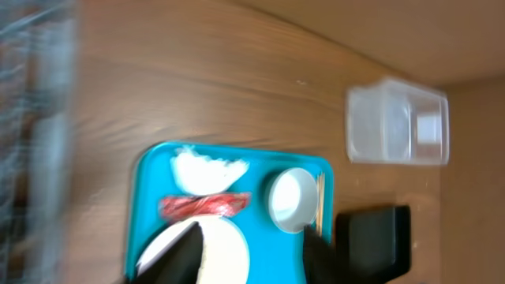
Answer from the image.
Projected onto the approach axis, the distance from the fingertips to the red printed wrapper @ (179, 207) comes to 24 cm.
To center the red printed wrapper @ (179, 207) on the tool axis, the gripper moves 11 cm to the left and 19 cm down.
